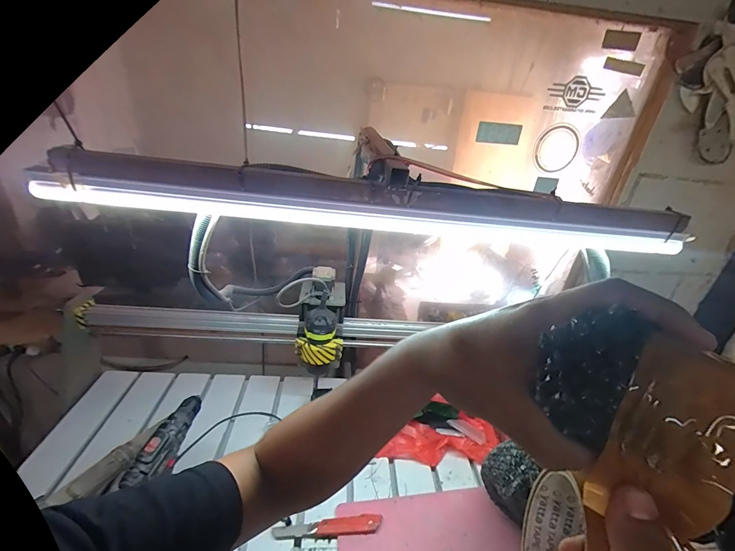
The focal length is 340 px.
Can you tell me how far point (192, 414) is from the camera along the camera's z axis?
65.9 centimetres

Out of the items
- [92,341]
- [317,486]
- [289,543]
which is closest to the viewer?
[317,486]

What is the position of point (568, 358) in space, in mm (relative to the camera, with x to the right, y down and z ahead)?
(93, 39, 156)

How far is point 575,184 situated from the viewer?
1.029 meters

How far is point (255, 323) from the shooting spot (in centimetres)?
95.4

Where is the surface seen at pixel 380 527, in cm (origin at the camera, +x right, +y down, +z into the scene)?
(2.7, 51.6, 68.6)

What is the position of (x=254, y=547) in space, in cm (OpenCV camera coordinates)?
(-21.6, 51.9, 64.1)

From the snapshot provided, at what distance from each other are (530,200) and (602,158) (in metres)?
0.751

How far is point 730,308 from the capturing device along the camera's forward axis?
174.9 centimetres

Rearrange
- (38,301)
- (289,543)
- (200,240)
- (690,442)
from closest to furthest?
(690,442) → (200,240) → (289,543) → (38,301)

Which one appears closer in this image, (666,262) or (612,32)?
(612,32)

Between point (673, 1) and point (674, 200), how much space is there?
548 millimetres

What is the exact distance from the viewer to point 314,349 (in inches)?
31.82

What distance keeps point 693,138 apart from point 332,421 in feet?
4.041

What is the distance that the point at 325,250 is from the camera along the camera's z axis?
1.281 metres

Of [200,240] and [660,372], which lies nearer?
[660,372]

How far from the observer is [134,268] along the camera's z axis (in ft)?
4.312

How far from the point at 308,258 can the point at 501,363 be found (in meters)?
1.159

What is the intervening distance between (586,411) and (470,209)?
0.350m

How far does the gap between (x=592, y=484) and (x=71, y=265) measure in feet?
6.142

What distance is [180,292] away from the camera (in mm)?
1401

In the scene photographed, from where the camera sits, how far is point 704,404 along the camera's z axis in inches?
5.39

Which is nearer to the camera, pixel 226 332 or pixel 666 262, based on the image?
pixel 226 332
